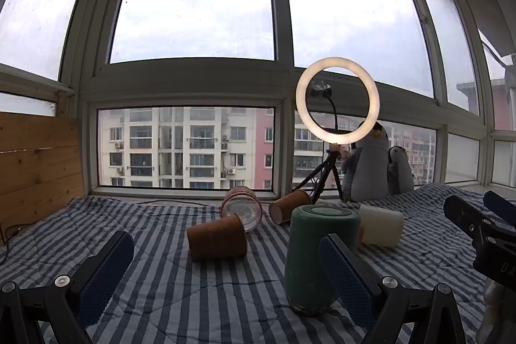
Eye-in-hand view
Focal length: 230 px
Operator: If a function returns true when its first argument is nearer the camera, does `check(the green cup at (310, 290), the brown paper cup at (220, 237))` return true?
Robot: yes
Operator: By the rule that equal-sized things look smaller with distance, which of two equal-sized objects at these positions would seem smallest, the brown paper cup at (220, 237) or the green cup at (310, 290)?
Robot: the brown paper cup
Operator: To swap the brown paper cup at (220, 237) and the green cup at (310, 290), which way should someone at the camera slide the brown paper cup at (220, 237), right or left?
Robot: right
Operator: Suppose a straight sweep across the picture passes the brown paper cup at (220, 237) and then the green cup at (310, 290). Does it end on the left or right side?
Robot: right
